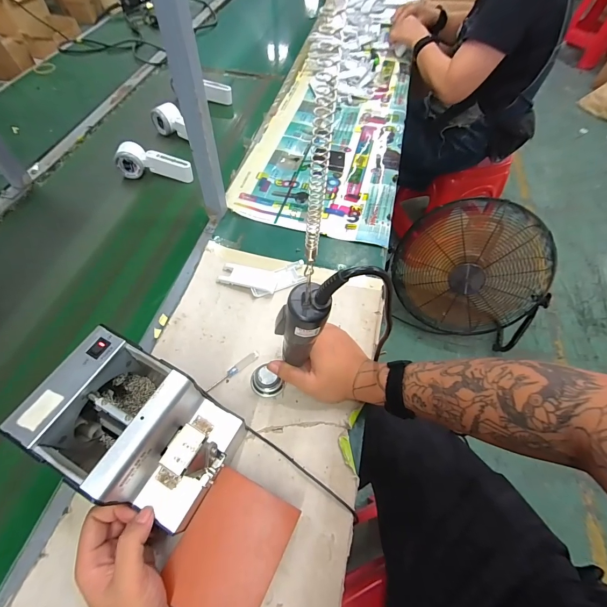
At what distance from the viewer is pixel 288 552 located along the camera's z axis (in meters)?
0.359

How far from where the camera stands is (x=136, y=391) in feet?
1.234

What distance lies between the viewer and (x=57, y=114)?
2.864 ft

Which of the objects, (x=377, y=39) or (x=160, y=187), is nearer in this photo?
(x=160, y=187)

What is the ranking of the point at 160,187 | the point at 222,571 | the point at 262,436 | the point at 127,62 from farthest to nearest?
the point at 127,62, the point at 160,187, the point at 262,436, the point at 222,571

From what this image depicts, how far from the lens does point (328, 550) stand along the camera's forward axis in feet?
1.182

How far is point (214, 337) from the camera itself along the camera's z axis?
0.496 m

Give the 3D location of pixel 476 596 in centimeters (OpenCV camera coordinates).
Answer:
(20.0, 34.1, 37.5)

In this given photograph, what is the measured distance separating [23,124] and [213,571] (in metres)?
1.118

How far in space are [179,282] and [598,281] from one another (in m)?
2.090

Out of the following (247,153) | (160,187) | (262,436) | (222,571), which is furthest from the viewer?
(247,153)

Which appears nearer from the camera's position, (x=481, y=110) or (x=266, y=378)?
(x=266, y=378)

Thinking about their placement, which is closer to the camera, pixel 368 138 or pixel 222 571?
pixel 222 571

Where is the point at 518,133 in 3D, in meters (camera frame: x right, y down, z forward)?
(0.730, -0.581, 1.156)

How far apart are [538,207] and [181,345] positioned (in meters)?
2.327

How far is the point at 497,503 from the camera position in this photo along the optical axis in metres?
0.436

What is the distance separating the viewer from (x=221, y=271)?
0.568m

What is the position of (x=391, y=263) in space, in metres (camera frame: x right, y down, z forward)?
(0.344, -0.158, 1.299)

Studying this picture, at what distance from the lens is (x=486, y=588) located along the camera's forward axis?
376 mm

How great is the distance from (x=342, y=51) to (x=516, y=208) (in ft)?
2.494

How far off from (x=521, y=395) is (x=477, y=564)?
10.34 inches

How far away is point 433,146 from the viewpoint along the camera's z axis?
1178 millimetres

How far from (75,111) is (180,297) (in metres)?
0.774
